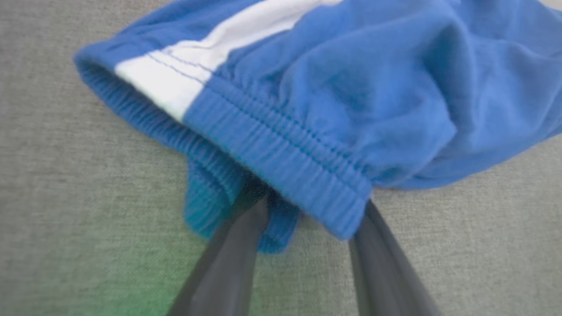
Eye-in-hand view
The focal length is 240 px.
Input: How much distance separates the camera from the spot at pixel x=82, y=81 in millimeters? Answer in JSON.
Output: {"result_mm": 93}
Input: Estimate the distance that separates the spot at pixel x=193, y=18 and the gathered waistband @ x=283, y=157. [millimeters] Answer in JSON.
Output: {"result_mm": 74}
Input: In this picture, how far from the camera is the gathered waistband @ x=283, y=157 in millimeters? Answer in JSON.
Output: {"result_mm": 75}
Input: depth from camera for the spot at pixel x=540, y=233
[millimeters] Answer in JSON.
Output: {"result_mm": 126}
Input: distance the spot at pixel x=110, y=107 and the spot at pixel x=540, y=233
[millimeters] Answer in JSON.
Output: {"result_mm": 223}
Input: Ranking the spot at pixel x=193, y=18 and the spot at pixel x=306, y=153 by distance from the camera, which comes out farther? Answer in JSON.
Output: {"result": "spot at pixel x=193, y=18"}
Input: Please report the distance between the lens and the spot at pixel x=130, y=225. [millimeters] Answer in JSON.
Output: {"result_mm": 85}
Input: how far is the spot at pixel x=130, y=225 from the spot at pixel x=306, y=153 in real life
[millimeters] Answer in JSON.
Output: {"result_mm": 65}
